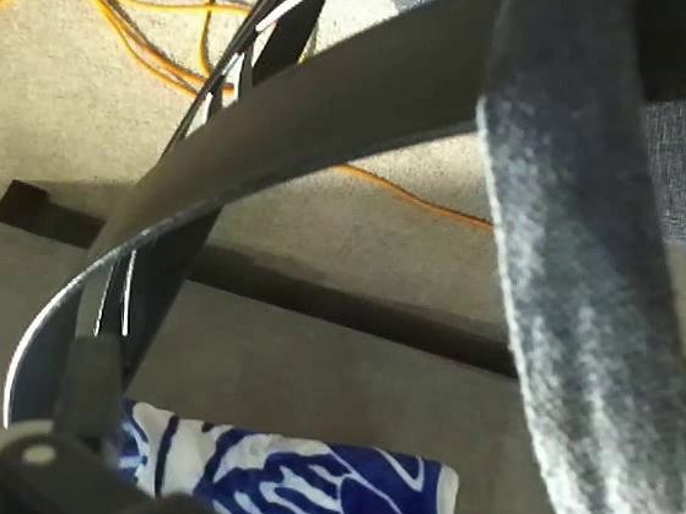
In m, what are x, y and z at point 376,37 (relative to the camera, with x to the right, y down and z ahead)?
(0.007, -0.049, 0.208)

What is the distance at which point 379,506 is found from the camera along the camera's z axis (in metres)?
1.41

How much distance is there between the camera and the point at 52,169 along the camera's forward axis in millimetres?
1707

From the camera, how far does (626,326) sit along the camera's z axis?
138mm

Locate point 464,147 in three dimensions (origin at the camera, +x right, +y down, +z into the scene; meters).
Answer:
(0.187, -0.173, 1.484)

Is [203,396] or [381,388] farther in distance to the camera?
[381,388]

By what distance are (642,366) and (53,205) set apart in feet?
5.88

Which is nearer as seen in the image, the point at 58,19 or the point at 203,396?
the point at 58,19

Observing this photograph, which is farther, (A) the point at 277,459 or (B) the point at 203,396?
(B) the point at 203,396

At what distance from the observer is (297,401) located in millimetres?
1639

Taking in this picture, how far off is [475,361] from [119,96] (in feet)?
3.01

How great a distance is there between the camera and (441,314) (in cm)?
191.4

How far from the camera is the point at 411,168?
1.54 metres

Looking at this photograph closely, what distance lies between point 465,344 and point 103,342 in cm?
182.7

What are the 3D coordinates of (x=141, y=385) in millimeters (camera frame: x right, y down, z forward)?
(-353, 227, 1542)

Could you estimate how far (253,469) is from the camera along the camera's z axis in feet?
4.55

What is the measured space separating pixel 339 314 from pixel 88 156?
2.020 ft

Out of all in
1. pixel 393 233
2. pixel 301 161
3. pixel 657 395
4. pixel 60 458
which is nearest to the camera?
pixel 60 458

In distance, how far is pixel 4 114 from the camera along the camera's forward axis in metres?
1.58

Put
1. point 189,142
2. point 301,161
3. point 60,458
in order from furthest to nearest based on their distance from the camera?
point 189,142 > point 301,161 > point 60,458

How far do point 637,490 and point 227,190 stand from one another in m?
0.10

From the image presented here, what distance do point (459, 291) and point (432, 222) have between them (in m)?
0.22

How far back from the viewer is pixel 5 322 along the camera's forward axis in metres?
1.53
